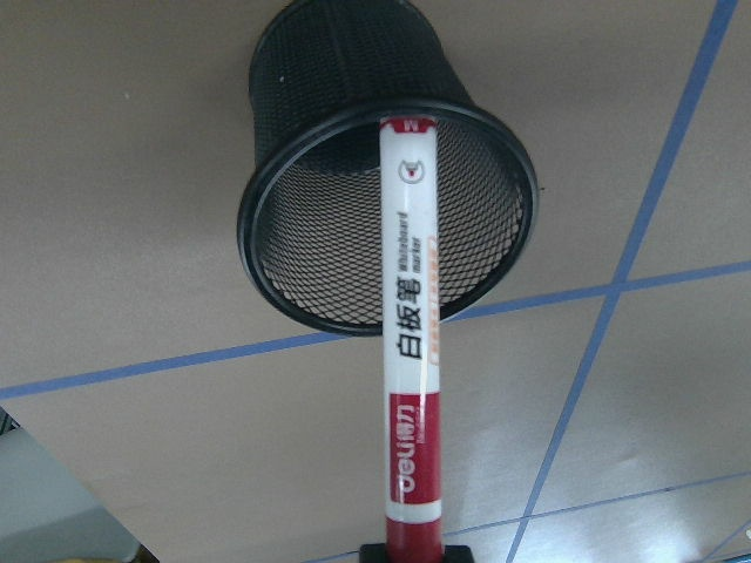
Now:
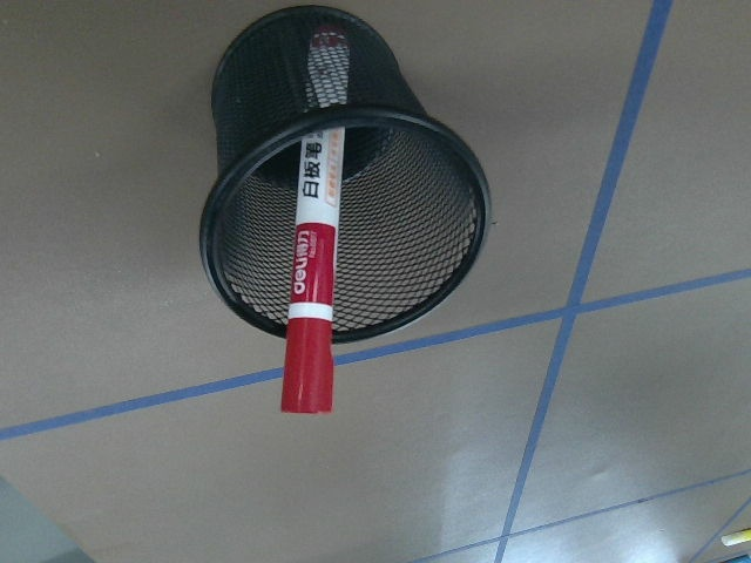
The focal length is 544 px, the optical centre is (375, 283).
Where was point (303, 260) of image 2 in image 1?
moved
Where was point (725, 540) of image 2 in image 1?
[749, 534]
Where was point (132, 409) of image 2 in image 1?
[157, 370]
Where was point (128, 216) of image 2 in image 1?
[159, 166]
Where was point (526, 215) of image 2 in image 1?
[578, 182]
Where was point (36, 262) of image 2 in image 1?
[65, 212]
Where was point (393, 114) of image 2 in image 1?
moved
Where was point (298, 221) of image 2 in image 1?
moved
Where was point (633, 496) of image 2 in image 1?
[660, 484]
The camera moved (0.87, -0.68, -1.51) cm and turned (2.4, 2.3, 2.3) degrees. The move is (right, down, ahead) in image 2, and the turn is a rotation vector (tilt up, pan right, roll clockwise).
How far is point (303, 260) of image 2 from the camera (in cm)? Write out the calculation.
In image 1: it moved, so can't triangulate
Estimated depth ≈ 18.3 cm
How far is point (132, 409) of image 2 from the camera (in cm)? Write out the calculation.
In image 1: (157, 370)
Lens distortion: small
With the camera's turn undone = (157, 370) rotated by (-2.4, -2.3, -2.3) degrees = (134, 405)
Shift in y = 405 − 409 = -4 px, too small to triangulate
Estimated depth ≈ 36.9 cm
